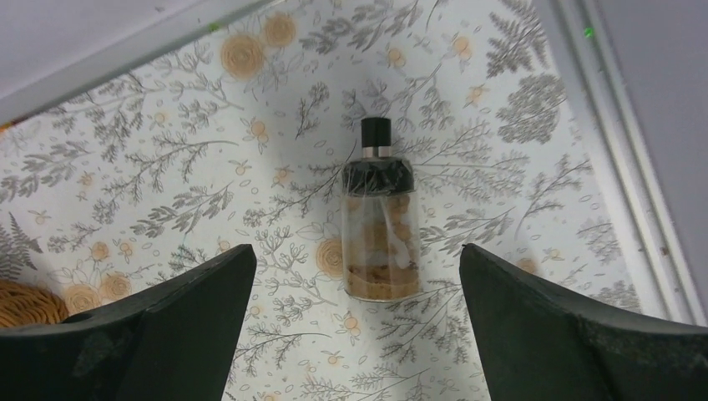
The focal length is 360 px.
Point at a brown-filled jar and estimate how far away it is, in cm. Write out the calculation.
Location: (380, 226)
Edges: (376, 117), (382, 300)
Size in the image = √((382 − 376)² + (300 − 117)²) = 183 px
Actual size ≈ 14.8 cm
Depth = focal length × actual size / size in the image = 360 × 14.8 / 183 = 29.1 cm
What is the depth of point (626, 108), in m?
0.348
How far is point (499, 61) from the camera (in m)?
0.313
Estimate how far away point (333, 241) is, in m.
0.339
